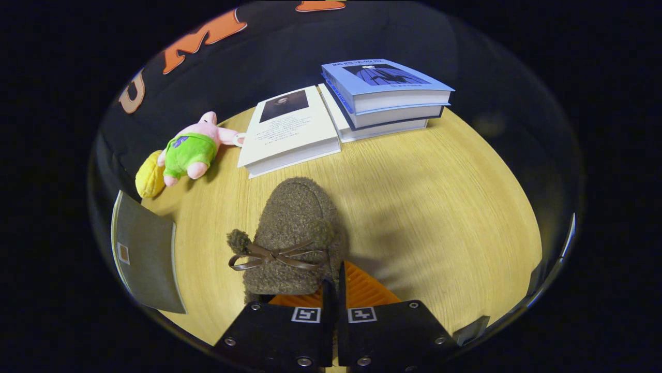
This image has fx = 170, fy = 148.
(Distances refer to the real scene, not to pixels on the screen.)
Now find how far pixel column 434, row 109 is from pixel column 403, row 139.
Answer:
8.8 centimetres
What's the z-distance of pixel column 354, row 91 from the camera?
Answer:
18.2 centimetres
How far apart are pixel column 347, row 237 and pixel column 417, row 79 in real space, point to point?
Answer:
30.5 centimetres
